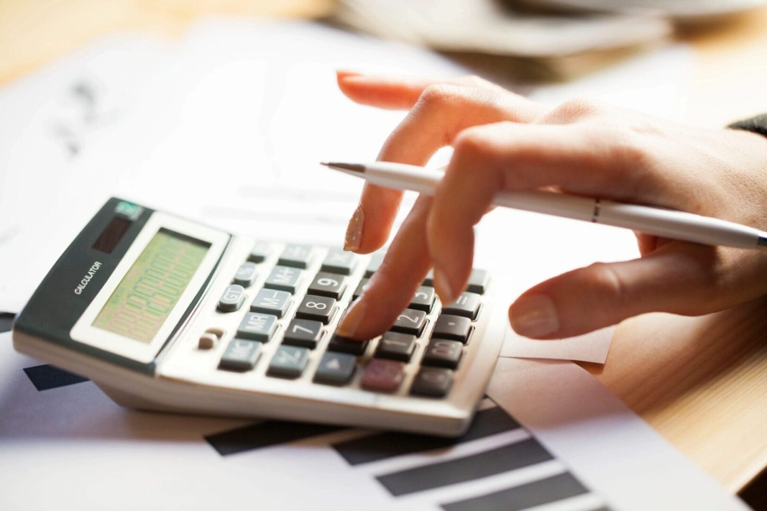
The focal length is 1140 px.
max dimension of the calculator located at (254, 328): 5.2 inches
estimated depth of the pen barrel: 12.4 inches
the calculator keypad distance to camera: 13.3 inches
